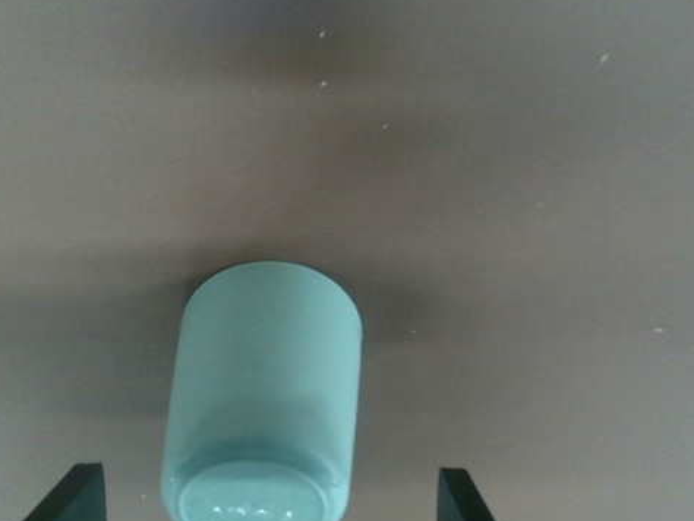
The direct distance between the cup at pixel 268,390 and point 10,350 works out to 13.5cm.
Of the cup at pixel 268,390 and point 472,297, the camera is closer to the cup at pixel 268,390.
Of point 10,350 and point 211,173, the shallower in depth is point 211,173.
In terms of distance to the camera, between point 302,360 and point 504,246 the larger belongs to point 504,246.
